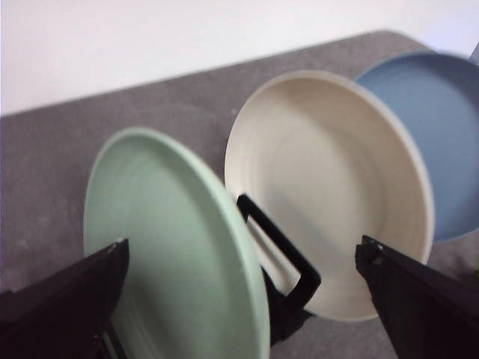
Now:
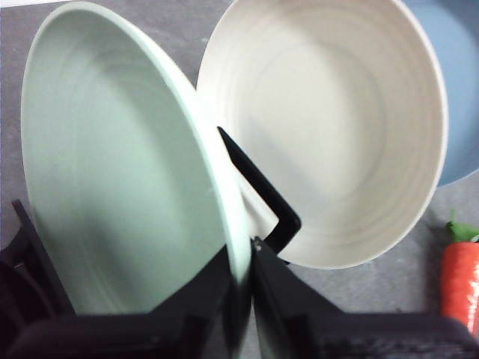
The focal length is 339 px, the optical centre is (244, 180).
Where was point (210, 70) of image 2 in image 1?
[236, 147]
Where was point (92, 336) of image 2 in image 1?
on the gripper
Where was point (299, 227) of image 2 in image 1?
[320, 283]
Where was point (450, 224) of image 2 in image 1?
[477, 271]
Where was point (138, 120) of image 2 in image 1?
[178, 203]
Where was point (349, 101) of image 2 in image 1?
[352, 171]
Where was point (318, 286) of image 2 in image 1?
[347, 337]
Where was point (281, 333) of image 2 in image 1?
on the gripper
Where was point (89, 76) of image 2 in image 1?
[141, 171]
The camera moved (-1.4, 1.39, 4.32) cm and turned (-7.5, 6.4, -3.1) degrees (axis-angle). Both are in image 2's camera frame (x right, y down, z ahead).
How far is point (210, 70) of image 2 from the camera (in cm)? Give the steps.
In image 1: (236, 147)
Lens distortion: small
Without the rotation = (236, 147) rotated by (7.5, -6.4, 3.1) degrees = (200, 99)
Disparity in y = 99 - 70 = 29 px
Pixels from centre = 99 - 180 = -81 px
Depth = (focal length * move down - pixels from centre * move ahead) / disparity = (339 * 1.39 - (-81) * 4.32) / 29 = (471.21 - (-349.92)) / 29 = 821.13 / 29 = 28.3 cm
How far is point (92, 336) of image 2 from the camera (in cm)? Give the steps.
In image 1: it moves with the camera, so can't triangulate
Estimated depth: about 5.3 cm
